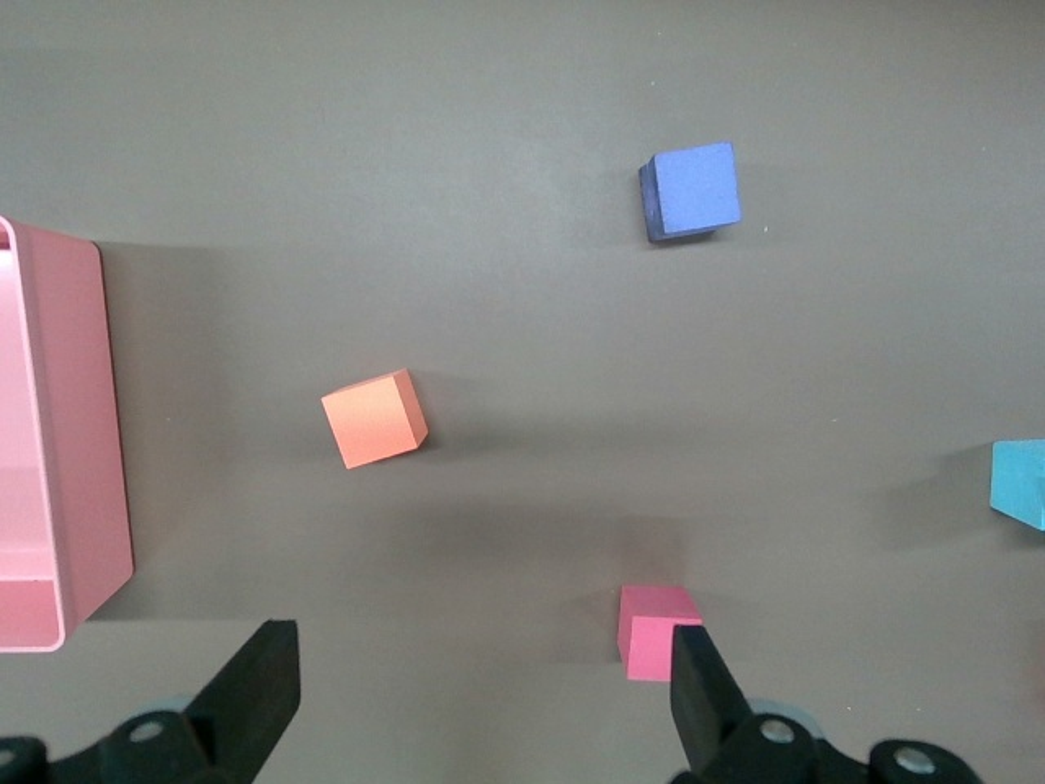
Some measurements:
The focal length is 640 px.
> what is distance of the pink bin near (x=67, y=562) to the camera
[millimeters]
About 481 mm
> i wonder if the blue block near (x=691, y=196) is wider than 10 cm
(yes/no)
No
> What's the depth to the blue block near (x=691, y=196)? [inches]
About 18.6 in
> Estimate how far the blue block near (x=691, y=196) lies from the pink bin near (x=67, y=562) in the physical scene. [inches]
About 21.6 in
